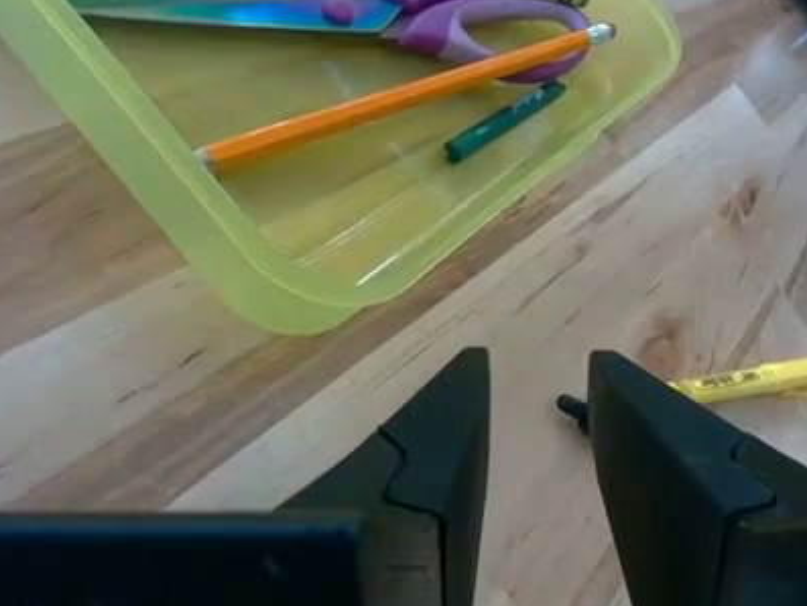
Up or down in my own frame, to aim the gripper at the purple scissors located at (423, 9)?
Up
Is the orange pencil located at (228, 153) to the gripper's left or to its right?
Left
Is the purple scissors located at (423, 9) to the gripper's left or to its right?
Left
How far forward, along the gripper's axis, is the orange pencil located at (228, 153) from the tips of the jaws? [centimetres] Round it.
7 cm
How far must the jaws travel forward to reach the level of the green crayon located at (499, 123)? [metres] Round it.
0.14 m
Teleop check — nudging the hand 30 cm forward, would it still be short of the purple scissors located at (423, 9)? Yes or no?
No
